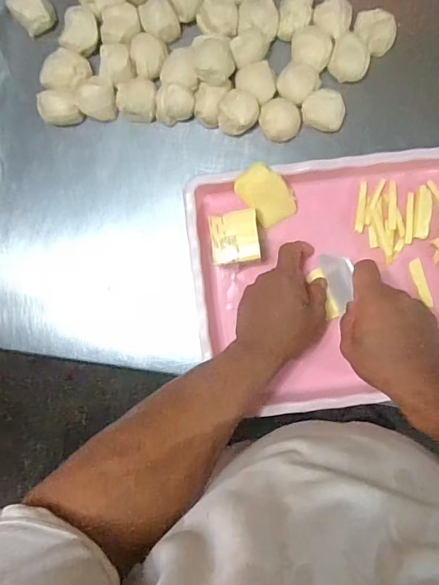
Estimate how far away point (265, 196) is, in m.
0.520
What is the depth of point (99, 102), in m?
0.510
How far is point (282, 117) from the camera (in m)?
0.520
